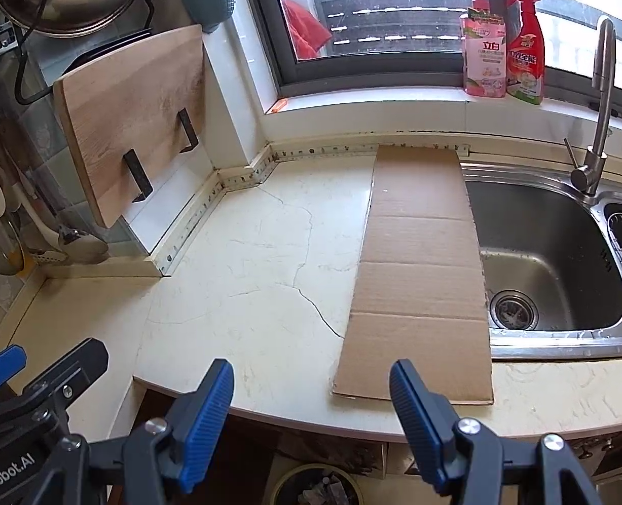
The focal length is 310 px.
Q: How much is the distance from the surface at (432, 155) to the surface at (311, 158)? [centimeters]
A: 26 centimeters
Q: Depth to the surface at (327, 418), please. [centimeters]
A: 27 centimeters
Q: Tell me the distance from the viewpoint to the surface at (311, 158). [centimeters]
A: 66 centimeters
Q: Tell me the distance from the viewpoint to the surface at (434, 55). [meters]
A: 0.57 meters
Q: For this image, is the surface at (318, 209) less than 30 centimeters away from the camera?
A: no
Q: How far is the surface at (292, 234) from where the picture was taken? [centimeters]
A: 49 centimeters
